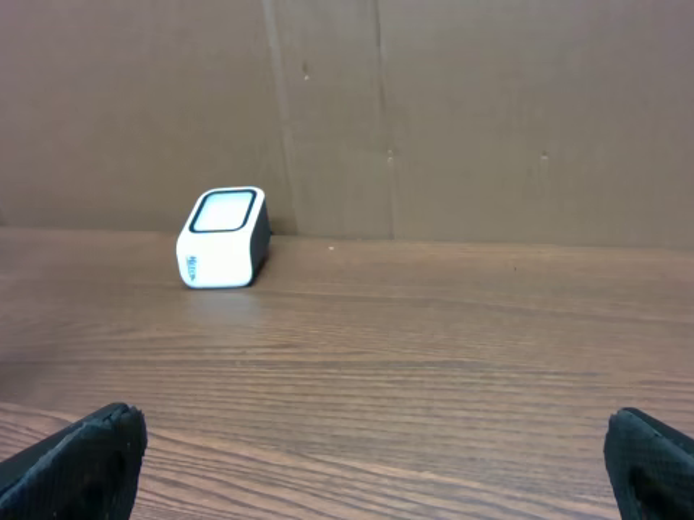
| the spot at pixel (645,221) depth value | 53.6 cm. |
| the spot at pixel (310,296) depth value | 53.4 cm. |
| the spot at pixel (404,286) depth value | 53.1 cm. |
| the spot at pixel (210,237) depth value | 55.8 cm. |
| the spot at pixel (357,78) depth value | 57.9 cm. |
